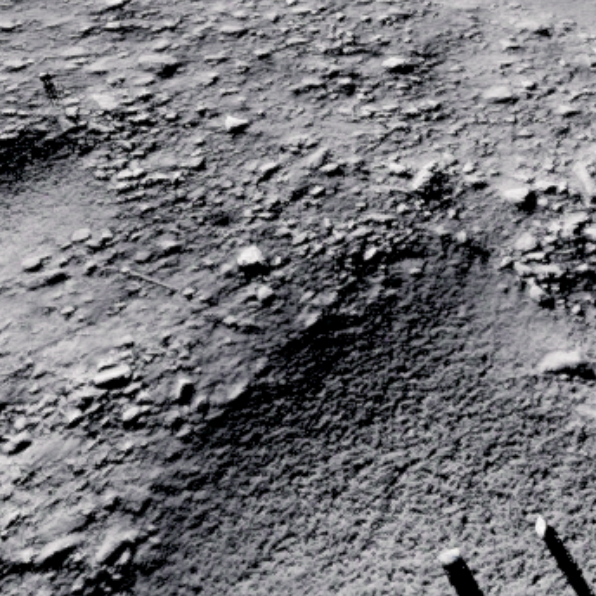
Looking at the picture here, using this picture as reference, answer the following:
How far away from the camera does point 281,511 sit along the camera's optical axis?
1.00m

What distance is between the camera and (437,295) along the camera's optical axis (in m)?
1.25

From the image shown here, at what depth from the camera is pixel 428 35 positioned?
1.89 meters

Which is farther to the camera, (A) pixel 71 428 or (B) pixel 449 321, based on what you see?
(B) pixel 449 321

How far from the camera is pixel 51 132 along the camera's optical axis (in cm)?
155

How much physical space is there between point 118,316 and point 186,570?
509 millimetres

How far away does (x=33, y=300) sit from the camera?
1236 mm

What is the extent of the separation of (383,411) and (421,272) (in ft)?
1.15

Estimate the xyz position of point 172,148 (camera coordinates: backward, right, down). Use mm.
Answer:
(-1521, -352, -429)

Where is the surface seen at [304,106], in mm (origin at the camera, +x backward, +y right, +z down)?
(-1638, 19, -598)

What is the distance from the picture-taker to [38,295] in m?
1.24

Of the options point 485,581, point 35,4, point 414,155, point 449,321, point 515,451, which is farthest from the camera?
point 35,4

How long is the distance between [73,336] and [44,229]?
0.33 m

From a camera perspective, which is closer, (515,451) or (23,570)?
(23,570)

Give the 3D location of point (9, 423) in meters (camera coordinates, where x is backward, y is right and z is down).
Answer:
(-1.09, -0.53, 0.22)

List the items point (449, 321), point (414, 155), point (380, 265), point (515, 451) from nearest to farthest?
1. point (515, 451)
2. point (449, 321)
3. point (380, 265)
4. point (414, 155)

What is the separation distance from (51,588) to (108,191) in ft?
2.84

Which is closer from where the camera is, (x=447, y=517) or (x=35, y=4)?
(x=447, y=517)

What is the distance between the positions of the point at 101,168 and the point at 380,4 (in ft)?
4.25

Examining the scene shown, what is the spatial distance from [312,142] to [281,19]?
0.72 metres

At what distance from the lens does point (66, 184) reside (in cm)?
144

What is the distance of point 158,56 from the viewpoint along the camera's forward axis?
5.85ft

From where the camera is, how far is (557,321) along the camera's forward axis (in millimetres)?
1217
